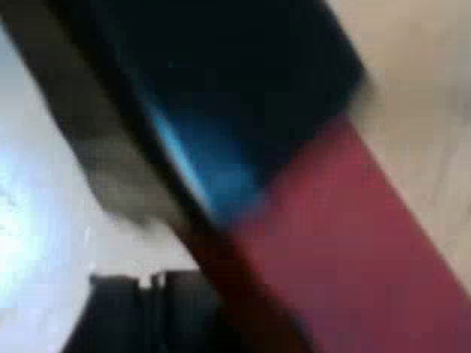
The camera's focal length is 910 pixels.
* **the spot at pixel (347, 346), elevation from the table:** 0.19 metres
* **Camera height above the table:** 0.28 metres
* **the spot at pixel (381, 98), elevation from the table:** 0.00 metres
